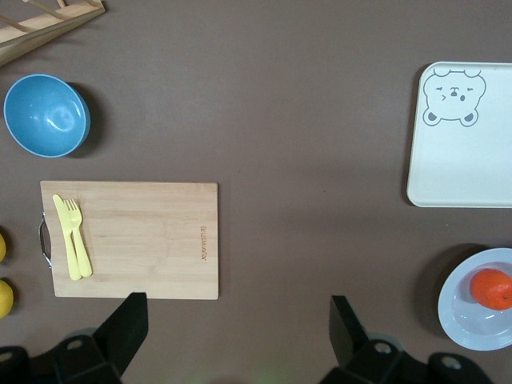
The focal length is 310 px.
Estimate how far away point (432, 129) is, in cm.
57.6
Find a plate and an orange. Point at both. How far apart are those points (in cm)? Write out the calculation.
Plate: at (461, 159), depth ~ 58.7 cm
Orange: at (491, 284), depth ~ 60.0 cm
Offset in the image plane ~ 25.2 cm
Depth offset = 60.0 - 58.7 = 1.3 cm
Straight-line distance = sqrt(offset in the image plane**2 + depth offset**2) = sqrt(25.2**2 + 1.3**2) = 25.2 cm
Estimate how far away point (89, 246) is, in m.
0.601
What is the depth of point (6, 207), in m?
0.594
